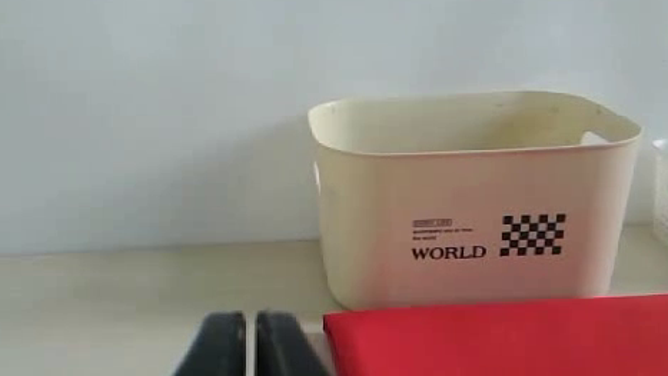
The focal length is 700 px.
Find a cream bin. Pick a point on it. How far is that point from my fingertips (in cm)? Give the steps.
Where the fingertips would meet: at (257, 364), depth ≈ 12.0 cm
Cream bin: at (472, 200), depth ≈ 53.0 cm
Ahead = object depth - fingertip depth = 53.0 - 12.0 = 41.0 cm
Right of the fingertips ≈ 16.8 cm
Down from the fingertips ≈ -1.4 cm
Straight-line distance = sqrt(ahead^2 + right^2 + down^2) = sqrt(41.0^2 + 16.8^2 + (-1.4)^2) = 44.3 cm
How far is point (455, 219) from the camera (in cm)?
53.6
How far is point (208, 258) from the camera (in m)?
0.69
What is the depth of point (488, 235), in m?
0.54
